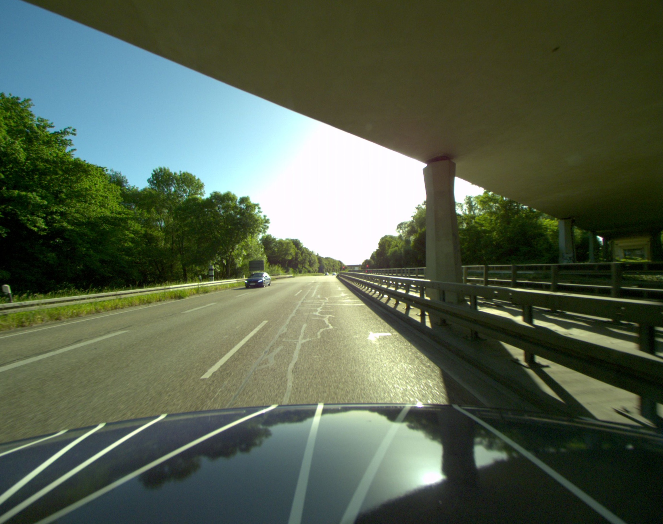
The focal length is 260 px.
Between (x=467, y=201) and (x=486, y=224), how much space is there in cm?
2883

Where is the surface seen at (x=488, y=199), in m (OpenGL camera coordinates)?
(23.15, 9.14, -40.32)

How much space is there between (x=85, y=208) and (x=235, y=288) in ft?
41.5

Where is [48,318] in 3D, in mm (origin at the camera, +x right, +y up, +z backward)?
(-9342, -1869, -8164)

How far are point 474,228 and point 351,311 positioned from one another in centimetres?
3468

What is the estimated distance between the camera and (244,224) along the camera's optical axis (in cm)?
3371

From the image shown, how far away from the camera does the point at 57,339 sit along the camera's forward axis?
260 inches

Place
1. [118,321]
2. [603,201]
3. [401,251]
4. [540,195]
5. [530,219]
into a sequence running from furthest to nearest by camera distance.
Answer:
[401,251]
[530,219]
[603,201]
[540,195]
[118,321]

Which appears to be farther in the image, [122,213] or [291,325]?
[122,213]

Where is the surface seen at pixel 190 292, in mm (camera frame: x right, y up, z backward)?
(-9381, -2043, -16823)

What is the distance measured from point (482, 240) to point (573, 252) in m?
11.3

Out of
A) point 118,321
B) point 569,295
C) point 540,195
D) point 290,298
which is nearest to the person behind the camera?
point 569,295

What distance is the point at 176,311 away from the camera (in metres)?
11.1

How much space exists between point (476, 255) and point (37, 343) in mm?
41818

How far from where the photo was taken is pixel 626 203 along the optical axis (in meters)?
21.2

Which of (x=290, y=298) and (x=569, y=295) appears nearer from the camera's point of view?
(x=569, y=295)

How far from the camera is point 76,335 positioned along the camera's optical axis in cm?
697

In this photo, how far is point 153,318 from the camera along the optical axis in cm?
935

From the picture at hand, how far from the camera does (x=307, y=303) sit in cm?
1249

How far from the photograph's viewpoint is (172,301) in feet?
47.2

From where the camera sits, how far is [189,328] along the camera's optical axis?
756cm

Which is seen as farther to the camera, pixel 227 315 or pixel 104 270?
pixel 104 270

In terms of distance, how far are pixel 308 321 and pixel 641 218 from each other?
4497 centimetres
